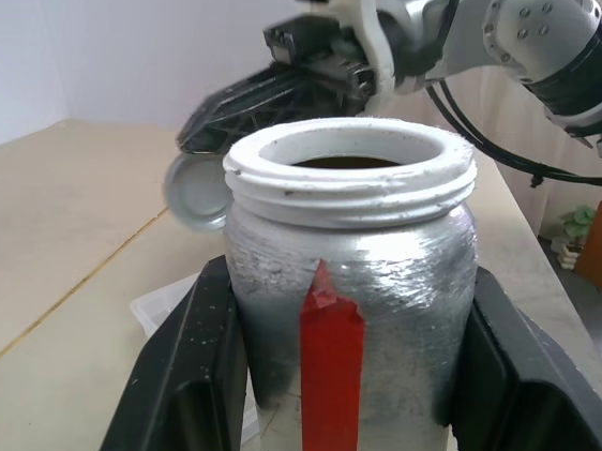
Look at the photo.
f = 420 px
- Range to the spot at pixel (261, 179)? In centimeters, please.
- 6.1 centimeters
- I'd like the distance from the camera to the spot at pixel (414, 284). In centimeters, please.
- 6.1 centimeters
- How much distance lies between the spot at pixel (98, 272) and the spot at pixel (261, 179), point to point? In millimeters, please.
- 339 millimeters
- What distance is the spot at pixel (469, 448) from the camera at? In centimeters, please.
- 7.1 centimeters
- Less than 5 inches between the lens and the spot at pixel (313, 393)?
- yes
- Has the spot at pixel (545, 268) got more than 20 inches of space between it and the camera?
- no
